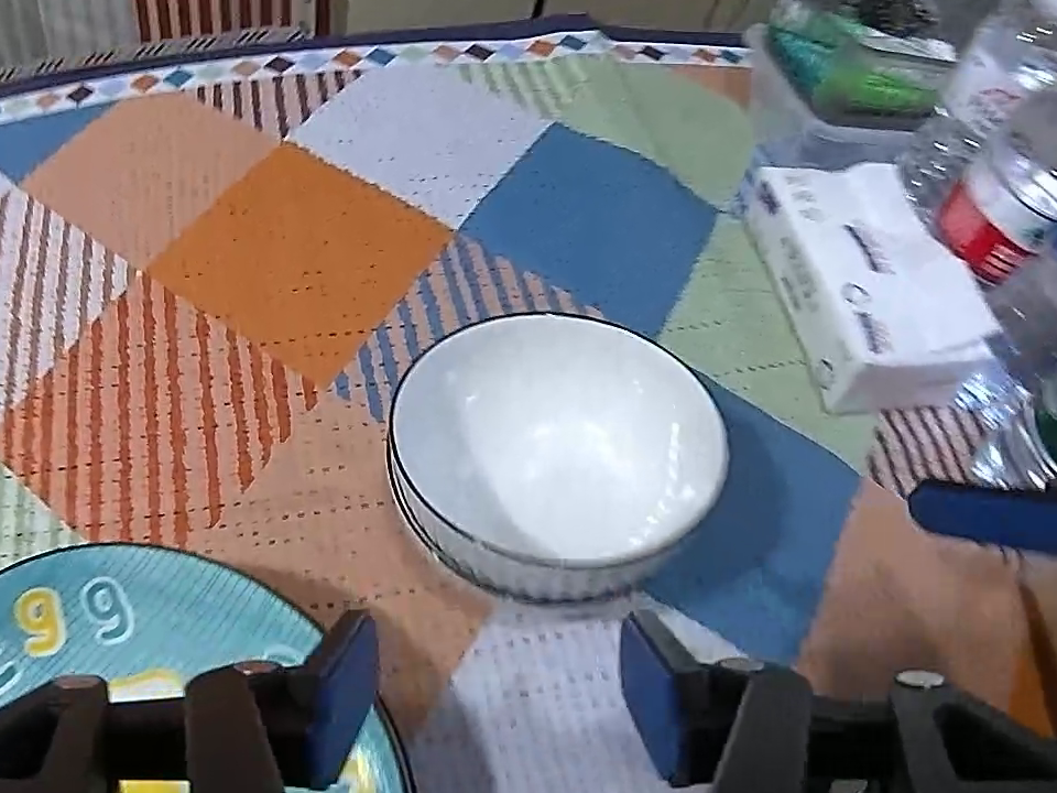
Q1. Panning which way, right or left, would be a mistake if you want the teal plate at column 146, row 619 centred in the shot?
A1. right

Q2. With columns numbered from the right edge, is the column shift that would bring the teal plate at column 146, row 619 to the centre negative or positive?
A2. negative

